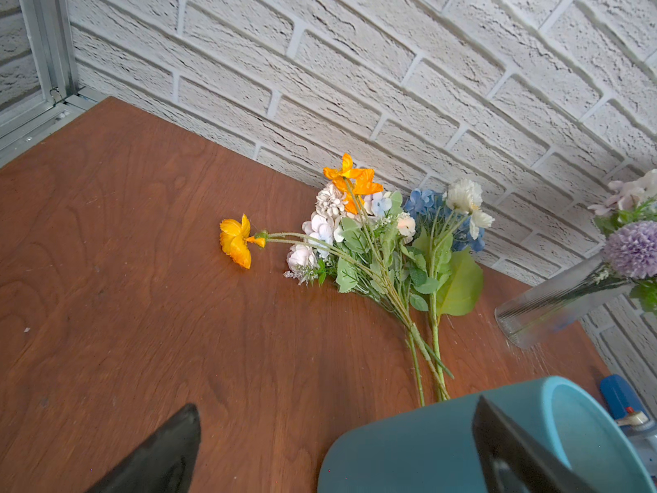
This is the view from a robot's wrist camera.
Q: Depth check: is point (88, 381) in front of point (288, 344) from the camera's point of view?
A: yes
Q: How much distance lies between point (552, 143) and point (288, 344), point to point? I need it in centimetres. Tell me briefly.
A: Looks like 55.2 centimeters.
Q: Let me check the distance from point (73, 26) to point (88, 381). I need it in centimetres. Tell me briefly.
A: Around 45.9 centimeters.
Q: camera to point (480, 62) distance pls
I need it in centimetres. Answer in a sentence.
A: I'd estimate 41.3 centimeters.
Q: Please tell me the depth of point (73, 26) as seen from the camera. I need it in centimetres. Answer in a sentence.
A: It's roughly 41.0 centimeters from the lens.
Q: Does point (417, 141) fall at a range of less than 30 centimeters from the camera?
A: no
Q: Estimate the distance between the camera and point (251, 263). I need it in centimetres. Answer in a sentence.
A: It's 35.7 centimeters away.
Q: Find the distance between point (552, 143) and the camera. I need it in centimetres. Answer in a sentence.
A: I'd estimate 48.5 centimeters.
